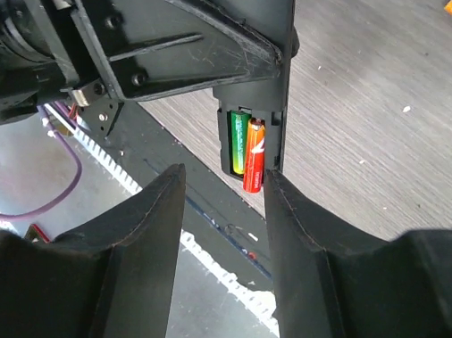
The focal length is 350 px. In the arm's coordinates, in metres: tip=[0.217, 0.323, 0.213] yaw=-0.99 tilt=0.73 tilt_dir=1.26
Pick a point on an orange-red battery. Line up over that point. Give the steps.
Orange-red battery: at (255, 136)
Going straight down, the gripper lands at: (260, 145)
Offset right in the image: about -0.003 m
Offset up in the image: about 0.005 m
Image right, in the arm's axes = (cos(yaw), sin(yaw)) = (cos(-0.99), sin(-0.99)) = (0.549, -0.836)
Image up, in the arm's axes = (-sin(yaw), cos(yaw)) = (0.836, 0.549)
Move = offset right * image right + offset up * image up = -0.003 * (0.549, -0.836) + 0.005 * (0.836, 0.549) = (0.003, 0.005) m
Goal = tip + move = (0.217, 0.323) + (0.003, 0.005) = (0.220, 0.328) m
Distance to move = sqrt(0.003^2 + 0.005^2) = 0.006 m
Lined up before the move (within 0.02 m)? 0.006 < 0.02, so yes
